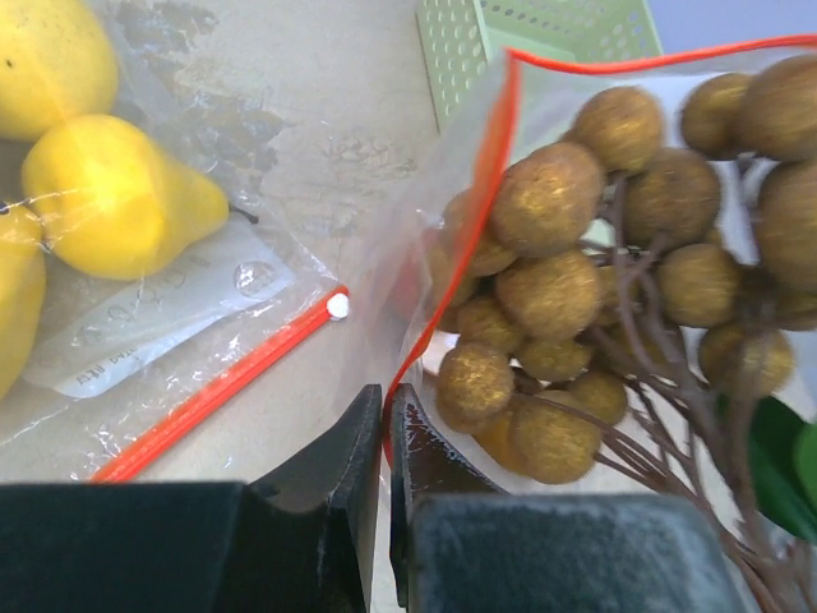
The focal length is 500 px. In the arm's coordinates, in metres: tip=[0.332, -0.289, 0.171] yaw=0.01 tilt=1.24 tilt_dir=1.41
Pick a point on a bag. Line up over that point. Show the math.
Bag: at (155, 328)
Going straight down, the gripper lands at: (275, 444)
Error right in the picture ≈ -0.069 m
Error up in the picture ≈ 0.056 m
Picture right, in the arm's axes = (cos(yaw), sin(yaw)) = (cos(0.01), sin(0.01)) = (1.000, 0.010)
Picture up, in the arm's axes = (-sin(yaw), cos(yaw)) = (-0.010, 1.000)
Move = error right × picture right + error up × picture up = -0.069 × (1.000, 0.010) + 0.056 × (-0.010, 1.000) = (-0.070, 0.055) m
Goal = tip + move = (0.332, -0.289) + (-0.070, 0.055) = (0.262, -0.234) m
Distance to move = √((-0.070)² + 0.055²) = 0.089 m
Lined up before moving (within 0.02 m)? 0.089 ≥ 0.02, so no
